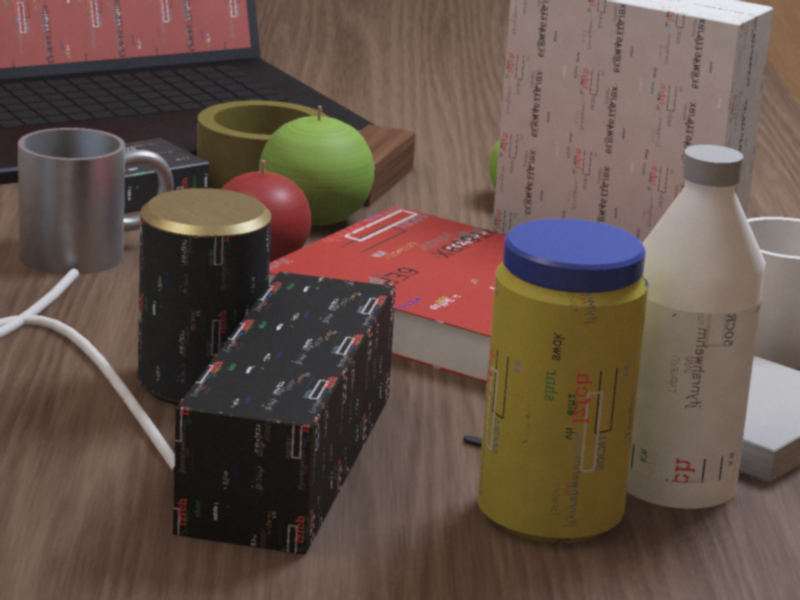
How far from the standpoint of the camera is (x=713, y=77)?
1.390m

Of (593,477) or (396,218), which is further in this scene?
(396,218)

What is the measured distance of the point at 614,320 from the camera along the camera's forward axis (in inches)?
42.34

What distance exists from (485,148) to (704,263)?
0.643 m

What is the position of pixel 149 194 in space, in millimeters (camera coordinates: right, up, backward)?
(-178, 75, -1559)

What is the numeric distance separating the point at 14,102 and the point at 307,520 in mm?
759

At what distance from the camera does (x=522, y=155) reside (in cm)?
147.7

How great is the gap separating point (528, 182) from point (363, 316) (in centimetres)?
31.0

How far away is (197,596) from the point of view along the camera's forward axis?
1.048 metres

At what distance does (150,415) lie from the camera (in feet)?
4.059

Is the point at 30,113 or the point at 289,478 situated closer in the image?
the point at 289,478

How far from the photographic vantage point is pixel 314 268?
1385mm

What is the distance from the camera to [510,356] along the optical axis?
109.2 cm

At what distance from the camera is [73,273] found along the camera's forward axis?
142.1cm

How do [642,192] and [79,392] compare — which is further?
[642,192]

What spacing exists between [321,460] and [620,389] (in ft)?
0.506

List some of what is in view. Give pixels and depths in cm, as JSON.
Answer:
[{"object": "can", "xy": [196, 281], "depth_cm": 121.8}, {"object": "laptop", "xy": [134, 69], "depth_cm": 186.0}]

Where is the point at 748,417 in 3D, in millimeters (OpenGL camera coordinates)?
(196, -66, -1234)
